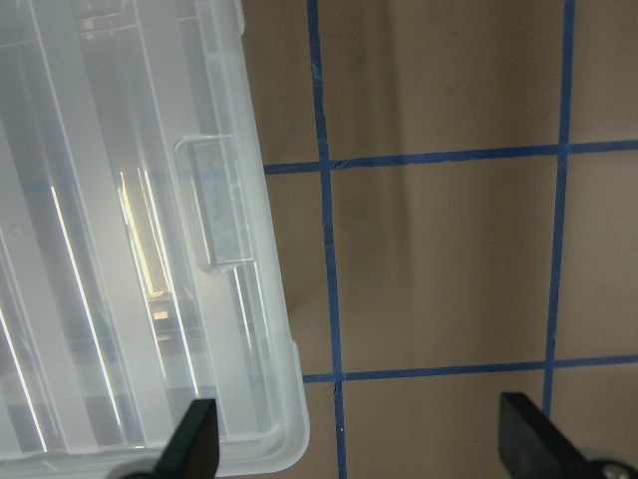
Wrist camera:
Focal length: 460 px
**Question:** what depth is the surface at [315, 184] at
I need it in cm. Reply in plain English.
**Answer:** That's 46.5 centimeters.

**Question:** What is the distance between the surface at [410, 146] and the surface at [477, 199], measured point to point in cm? Reply in plain English.
**Answer:** 8.7 centimeters

**Question:** Would you say the surface at [257, 83] lies more than 70 centimeters from where the camera is?
**Answer:** no

**Question:** Can you tell how far the surface at [310, 415] is from the camera in cm? Reply in plain English.
**Answer:** Close to 53.3 centimeters.

**Question:** For this image, is the surface at [419, 282] less than 70 centimeters away from the camera?
**Answer:** yes

